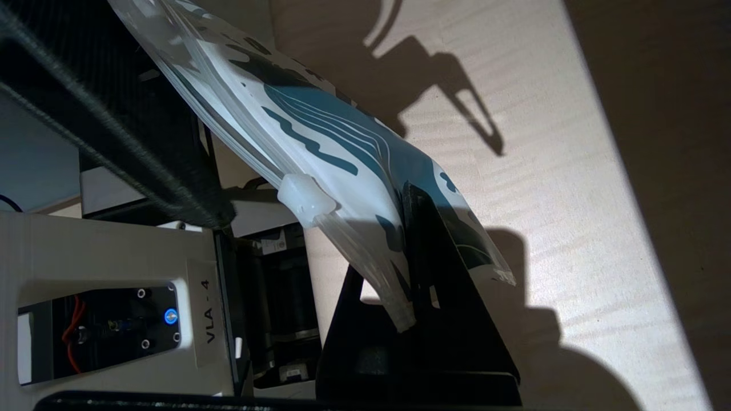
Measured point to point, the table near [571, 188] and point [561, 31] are 10.1 centimeters apart.
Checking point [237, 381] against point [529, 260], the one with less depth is point [529, 260].
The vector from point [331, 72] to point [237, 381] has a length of 31.3 centimeters.
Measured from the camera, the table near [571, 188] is 21.3 centimeters away.
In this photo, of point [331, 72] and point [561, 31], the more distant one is point [331, 72].
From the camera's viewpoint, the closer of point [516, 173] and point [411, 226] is point [411, 226].
